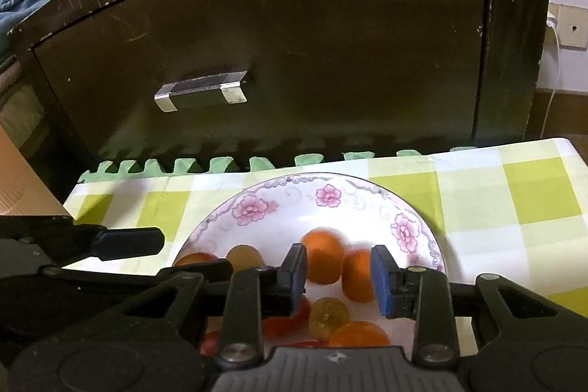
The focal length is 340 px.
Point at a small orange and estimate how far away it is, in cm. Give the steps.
Pixel: (357, 287)
Opposite edges: (353, 250), (359, 302)
Size in the image = √((359 - 353)² + (302 - 250)²) = 52 px
True size ≈ 3.2 cm
Distance from the camera = focal length × true size / size in the image = 340 × 3.2 / 52 = 20.9 cm
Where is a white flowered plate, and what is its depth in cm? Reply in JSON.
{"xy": [269, 216], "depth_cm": 25.1}
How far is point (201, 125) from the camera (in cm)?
30.5
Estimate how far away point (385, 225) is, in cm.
22.4
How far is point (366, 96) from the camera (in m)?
0.262
